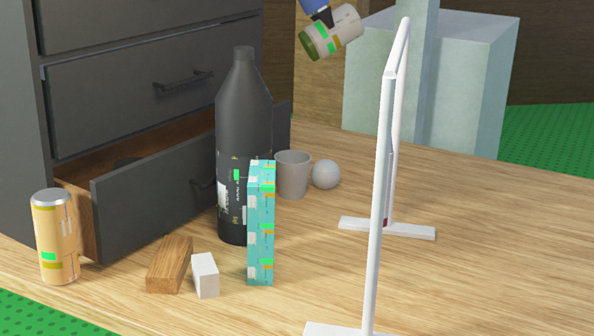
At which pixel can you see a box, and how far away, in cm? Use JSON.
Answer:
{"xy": [260, 222], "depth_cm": 92.1}

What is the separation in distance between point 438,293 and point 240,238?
31.6 cm

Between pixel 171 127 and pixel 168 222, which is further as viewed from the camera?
pixel 171 127

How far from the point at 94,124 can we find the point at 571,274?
754 millimetres

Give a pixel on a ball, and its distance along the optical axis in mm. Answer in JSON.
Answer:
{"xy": [325, 173], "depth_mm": 1234}

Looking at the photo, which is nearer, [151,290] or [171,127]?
[151,290]

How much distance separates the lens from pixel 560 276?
3.315 feet

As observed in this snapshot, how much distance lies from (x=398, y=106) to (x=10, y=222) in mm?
636

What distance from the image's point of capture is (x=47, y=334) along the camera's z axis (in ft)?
6.717

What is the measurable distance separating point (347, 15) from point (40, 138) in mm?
749

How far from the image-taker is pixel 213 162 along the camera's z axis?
1.127m

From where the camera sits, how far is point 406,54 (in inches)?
39.21

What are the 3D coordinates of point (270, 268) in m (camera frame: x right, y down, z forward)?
(-0.038, 0.143, 0.951)

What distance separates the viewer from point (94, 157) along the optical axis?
1.150 meters

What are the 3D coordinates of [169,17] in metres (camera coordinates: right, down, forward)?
(-0.202, -0.239, 1.058)

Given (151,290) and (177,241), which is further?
(177,241)

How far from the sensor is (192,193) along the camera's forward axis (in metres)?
1.104

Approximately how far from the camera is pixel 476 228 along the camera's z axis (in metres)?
1.142

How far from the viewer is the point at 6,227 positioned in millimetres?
1063
